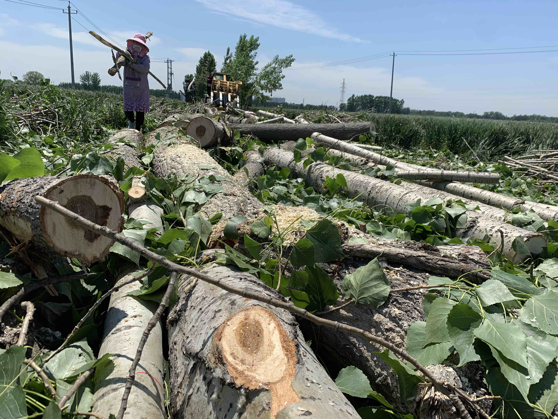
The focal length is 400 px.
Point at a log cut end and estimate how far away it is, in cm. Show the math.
Position in the image: (90, 208)
Edge pixels: (64, 255), (101, 176)
Size in pixels = √((101 − 64)² + (255 − 176)²) = 87 px
True size ≈ 30.2 cm
Depth = focal length × true size ÷ size in pixels = 400 × 30.2 ÷ 87 = 138.9 cm
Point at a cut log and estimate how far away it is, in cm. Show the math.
Position in the image: (402, 198)
Edge pixels: (264, 155), (545, 245)
Size in pixels = √((545 − 264)² + (245 − 155)²) = 295 px
True size ≈ 225.7 cm
Depth = focal length × true size ÷ size in pixels = 400 × 225.7 ÷ 295 = 306.0 cm
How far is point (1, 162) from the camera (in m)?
1.45
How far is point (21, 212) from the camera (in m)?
1.35
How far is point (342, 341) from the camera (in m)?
1.40
